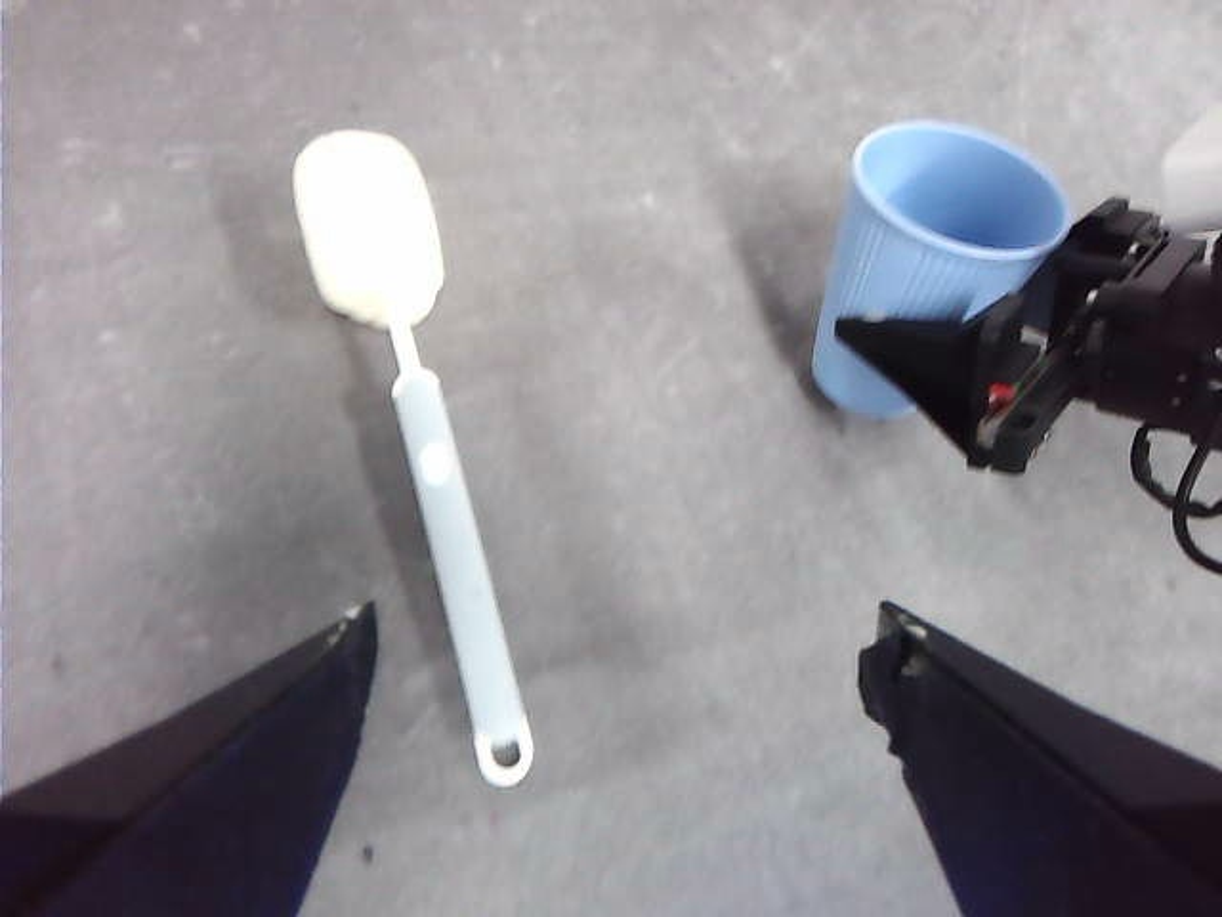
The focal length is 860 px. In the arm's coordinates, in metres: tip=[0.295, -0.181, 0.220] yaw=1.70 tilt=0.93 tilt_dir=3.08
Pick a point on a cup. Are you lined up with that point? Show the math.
Cup: at (928, 258)
Going straight down, the gripper lands at: (486, 836)
Gap right in the image ≈ 0.143 m
Gap up in the image ≈ 0.194 m
Image right, in the arm's axes = (cos(yaw), sin(yaw)) = (cos(1.70), sin(1.70)) = (-0.129, 0.992)
Image up, in the arm's axes = (-sin(yaw), cos(yaw)) = (-0.992, -0.129)
Move = gap right * image right + gap up * image up = 0.143 * (-0.129, 0.992) + 0.194 * (-0.992, -0.129) = (-0.211, 0.117) m
Goal = tip + move = (0.295, -0.181) + (-0.211, 0.117) = (0.084, -0.064) m
Length of the move = sqrt((-0.211)^2 + 0.117^2) = 0.241 m
Lined up (within 0.02 m)? 0.241 >= 0.02, so no
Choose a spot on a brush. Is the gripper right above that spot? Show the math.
Brush: at (426, 419)
Going straight down, the gripper lands at: (486, 836)
Gap right in the image ≈ -0.039 m
Gap up in the image ≈ 0.151 m
Image right, in the arm's axes = (cos(yaw), sin(yaw)) = (cos(1.70), sin(1.70)) = (-0.129, 0.992)
Image up, in the arm's axes = (-sin(yaw), cos(yaw)) = (-0.992, -0.129)
Move = gap right * image right + gap up * image up = -0.039 * (-0.129, 0.992) + 0.151 * (-0.992, -0.129) = (-0.145, -0.058) m
Goal = tip + move = (0.295, -0.181) + (-0.145, -0.058) = (0.150, -0.239) m
Length of the move = sqrt((-0.145)^2 + (-0.058)^2) = 0.156 m
Lined up (within 0.02 m)? 0.156 >= 0.02, so no
